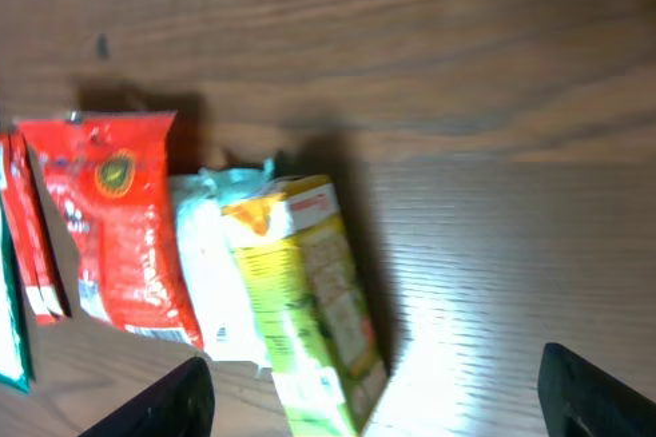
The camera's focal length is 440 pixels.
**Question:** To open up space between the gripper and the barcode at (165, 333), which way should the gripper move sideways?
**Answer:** right

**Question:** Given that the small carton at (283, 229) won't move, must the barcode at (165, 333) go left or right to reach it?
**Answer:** right

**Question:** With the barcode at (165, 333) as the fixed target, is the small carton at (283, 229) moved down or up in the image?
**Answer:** down

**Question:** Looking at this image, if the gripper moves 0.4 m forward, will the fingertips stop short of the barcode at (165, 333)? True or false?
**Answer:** false

